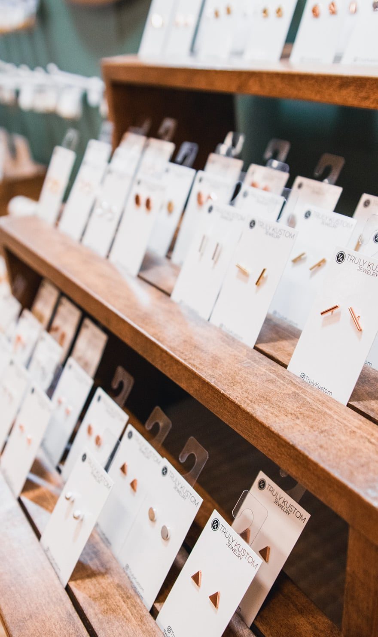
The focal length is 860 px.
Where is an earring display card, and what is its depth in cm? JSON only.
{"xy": [268, 538], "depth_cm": 53.6}
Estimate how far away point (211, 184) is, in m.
0.67
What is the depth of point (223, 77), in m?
0.64
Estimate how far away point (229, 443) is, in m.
0.73
